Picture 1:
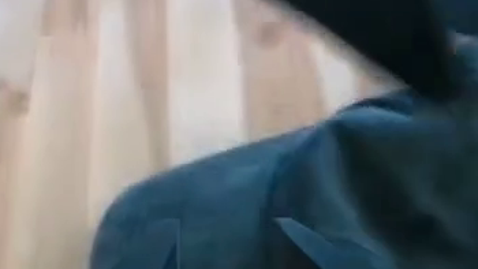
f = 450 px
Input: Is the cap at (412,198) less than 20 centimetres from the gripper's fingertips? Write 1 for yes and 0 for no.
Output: 1
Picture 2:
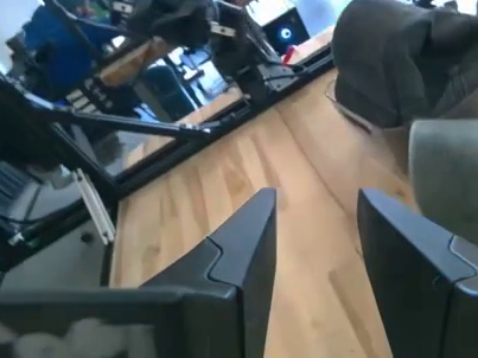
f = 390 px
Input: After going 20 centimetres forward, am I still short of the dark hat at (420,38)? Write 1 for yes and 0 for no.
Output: 1
